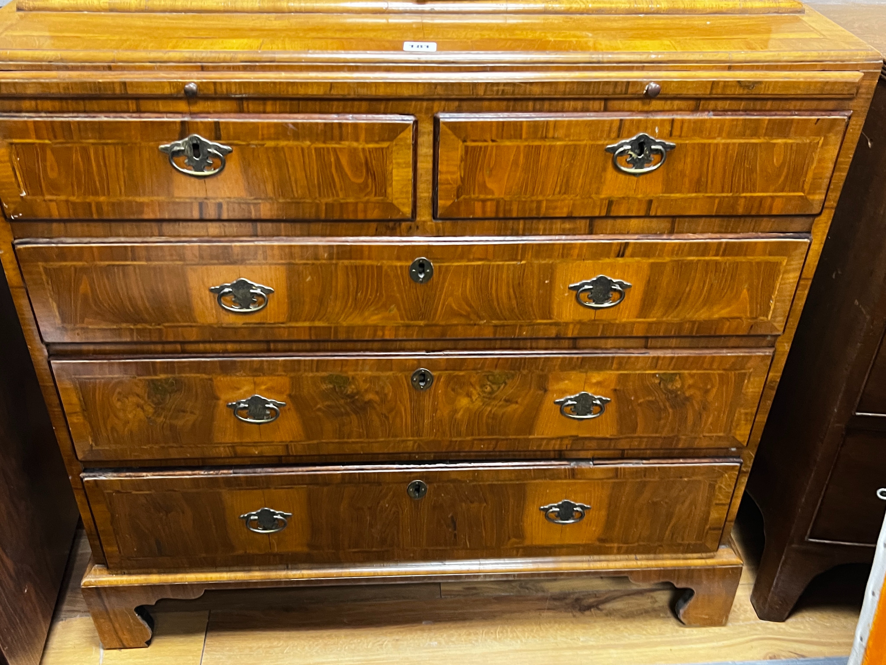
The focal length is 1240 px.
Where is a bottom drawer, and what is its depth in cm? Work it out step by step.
Pixel: (407, 512)
Edges: (97, 521), (726, 504)
Span in pixels = sqrt((726 - 97)**2 + (521 - 504)**2) = 629 px
Actual span ~ 87.2 cm
Distance from the camera = focal length * actual span / span in pixels = 1240 * 87.2 / 629 = 171.9 cm
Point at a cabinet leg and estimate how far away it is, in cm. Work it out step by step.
Pixel: (128, 609)
Edges: (92, 618), (205, 589)
Span in pixels = sqrt((205 - 92)**2 + (618 - 589)**2) = 117 px
Actual span ~ 16.6 cm
Distance from the camera = focal length * actual span / span in pixels = 1240 * 16.6 / 117 = 175.9 cm
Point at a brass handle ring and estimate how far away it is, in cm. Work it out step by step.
Pixel: (197, 155)
Edges: (159, 149), (224, 159)
Span in pixels = sqrt((224 - 159)**2 + (159 - 149)**2) = 66 px
Actual span ~ 7.5 cm
Distance from the camera = focal length * actual span / span in pixels = 1240 * 7.5 / 66 = 140.9 cm
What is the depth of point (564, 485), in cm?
170.0
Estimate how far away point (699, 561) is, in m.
1.777
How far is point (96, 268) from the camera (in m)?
1.476
